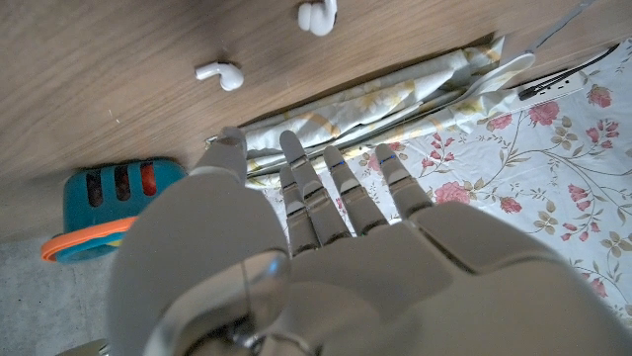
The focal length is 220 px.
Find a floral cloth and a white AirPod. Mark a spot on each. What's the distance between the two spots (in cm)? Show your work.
Floral cloth: at (536, 167), depth ~ 51.6 cm
White AirPod: at (317, 14), depth ~ 13.6 cm
Offset across the image ~ 53.0 cm
Depth offset = 51.6 - 13.6 = 38.0 cm
Distance = sqrt(offset across the image**2 + depth offset**2) = sqrt(53.0**2 + 38.0**2) = 65.2 cm
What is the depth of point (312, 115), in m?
0.249
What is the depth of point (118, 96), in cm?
16.4
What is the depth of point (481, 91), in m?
0.244
